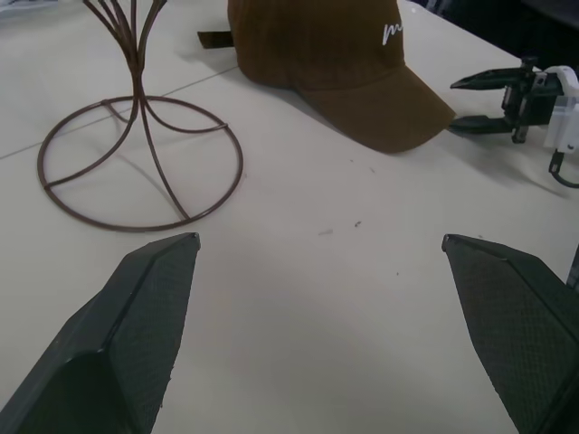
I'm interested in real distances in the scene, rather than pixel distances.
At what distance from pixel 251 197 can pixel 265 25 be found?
0.177 m

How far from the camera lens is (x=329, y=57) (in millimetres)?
348

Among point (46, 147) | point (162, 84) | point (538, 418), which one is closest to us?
point (538, 418)

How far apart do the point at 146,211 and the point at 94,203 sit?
0.037 m

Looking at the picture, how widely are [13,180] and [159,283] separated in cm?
25.9

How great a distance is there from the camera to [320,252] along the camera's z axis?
0.901ft

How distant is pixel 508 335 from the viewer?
0.241ft

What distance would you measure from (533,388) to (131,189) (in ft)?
0.898

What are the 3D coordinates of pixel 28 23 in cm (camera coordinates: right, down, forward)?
(-27.1, -20.2, 36.7)

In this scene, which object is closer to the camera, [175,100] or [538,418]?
[538,418]

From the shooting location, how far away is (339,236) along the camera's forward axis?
0.288 metres

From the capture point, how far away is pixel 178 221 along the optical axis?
0.267 meters

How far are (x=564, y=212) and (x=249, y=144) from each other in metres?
0.329

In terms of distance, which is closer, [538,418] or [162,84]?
[538,418]

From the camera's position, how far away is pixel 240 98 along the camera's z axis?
37.1 centimetres

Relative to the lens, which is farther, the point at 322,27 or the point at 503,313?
the point at 322,27

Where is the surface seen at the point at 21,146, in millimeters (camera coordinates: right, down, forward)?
(-212, -56, 279)

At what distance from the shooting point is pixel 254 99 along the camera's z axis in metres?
0.375

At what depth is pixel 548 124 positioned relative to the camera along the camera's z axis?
373 mm

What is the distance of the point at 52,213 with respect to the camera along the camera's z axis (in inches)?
9.87

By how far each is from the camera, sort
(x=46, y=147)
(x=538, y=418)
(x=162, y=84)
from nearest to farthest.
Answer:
(x=538, y=418)
(x=46, y=147)
(x=162, y=84)

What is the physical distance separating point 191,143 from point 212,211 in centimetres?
7.8

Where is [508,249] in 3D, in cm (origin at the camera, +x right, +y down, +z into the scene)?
(5.2, 0.7, 8.4)
